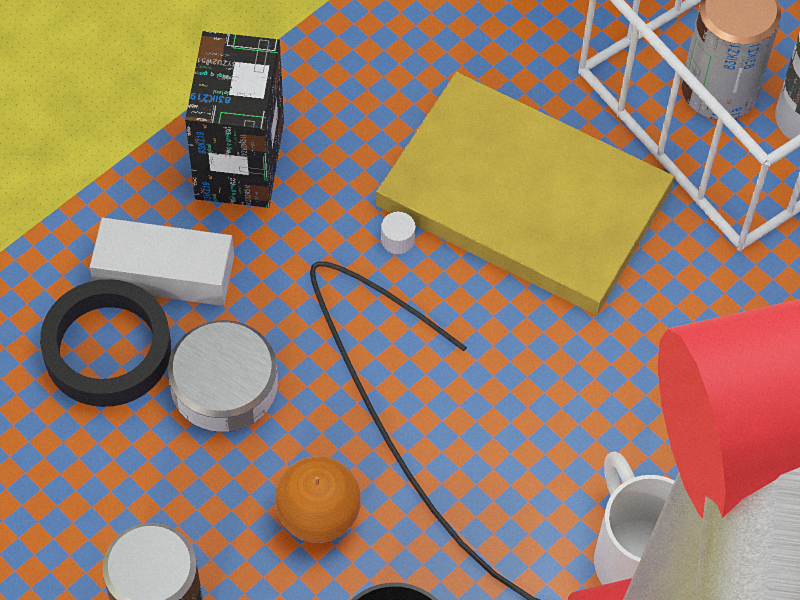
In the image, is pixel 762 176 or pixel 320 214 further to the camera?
pixel 320 214

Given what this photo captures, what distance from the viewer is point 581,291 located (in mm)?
1788

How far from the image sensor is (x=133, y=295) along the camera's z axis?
177.8 centimetres

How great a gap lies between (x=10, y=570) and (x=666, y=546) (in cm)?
62.9

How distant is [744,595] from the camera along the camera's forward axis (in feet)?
3.40

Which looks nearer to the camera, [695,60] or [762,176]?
[762,176]

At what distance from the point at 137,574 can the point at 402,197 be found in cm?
42.4

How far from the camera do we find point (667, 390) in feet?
3.63

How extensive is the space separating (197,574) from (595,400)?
1.216ft

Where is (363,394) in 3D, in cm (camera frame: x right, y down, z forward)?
(-2.9, 7.5, 176.3)

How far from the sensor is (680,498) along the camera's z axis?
47.17 inches

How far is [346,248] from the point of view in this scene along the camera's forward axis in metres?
1.83

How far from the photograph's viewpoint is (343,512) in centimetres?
166.7

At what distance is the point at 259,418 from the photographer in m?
1.75

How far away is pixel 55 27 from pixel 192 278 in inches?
44.24

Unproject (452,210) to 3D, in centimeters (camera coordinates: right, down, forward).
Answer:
(4.3, -7.3, 182.1)

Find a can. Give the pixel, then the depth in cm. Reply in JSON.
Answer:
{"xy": [731, 53], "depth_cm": 180.3}
